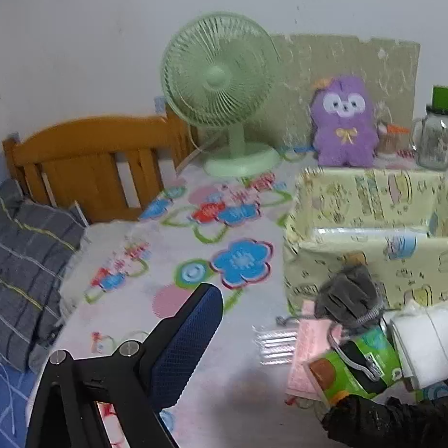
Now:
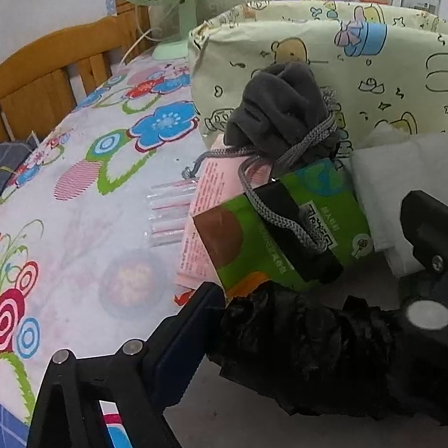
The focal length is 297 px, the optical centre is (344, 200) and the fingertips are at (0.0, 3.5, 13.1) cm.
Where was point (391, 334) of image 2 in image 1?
[414, 419]
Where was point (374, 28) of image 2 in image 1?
[407, 242]
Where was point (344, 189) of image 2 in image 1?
[388, 344]
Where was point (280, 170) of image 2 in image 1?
[349, 330]
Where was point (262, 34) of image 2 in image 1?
[338, 248]
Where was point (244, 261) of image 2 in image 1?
[337, 385]
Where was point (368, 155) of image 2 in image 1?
[401, 324]
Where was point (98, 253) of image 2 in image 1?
[217, 369]
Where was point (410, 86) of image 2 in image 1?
[428, 271]
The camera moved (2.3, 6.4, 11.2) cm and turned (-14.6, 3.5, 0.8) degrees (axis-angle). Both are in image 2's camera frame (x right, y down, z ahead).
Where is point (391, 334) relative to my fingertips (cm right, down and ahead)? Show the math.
In image 1: (414, 419)
Lens distortion: too large to triangulate
Depth ≈ 8.5 cm
Right of the camera ≈ 1.5 cm
Down from the camera ≈ 4.1 cm
From the fingertips = (right, down, depth) − fingertips = (1.5, 4.1, 8.5) − (0.0, 3.5, 13.1) = (1.5, 0.6, -4.6) cm
Between the fingers? maybe
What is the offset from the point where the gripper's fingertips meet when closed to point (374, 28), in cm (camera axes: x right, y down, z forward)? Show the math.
In image 1: (407, 242)
Lens distortion: too large to triangulate
Depth ≈ 14.0 cm
Right of the camera ≈ 1.6 cm
Down from the camera ≈ -9.3 cm
From the fingertips = (right, down, depth) − fingertips = (1.6, -9.3, 14.0) − (0.0, 3.5, 13.1) = (1.6, -12.8, 0.9) cm
Between the fingers? no
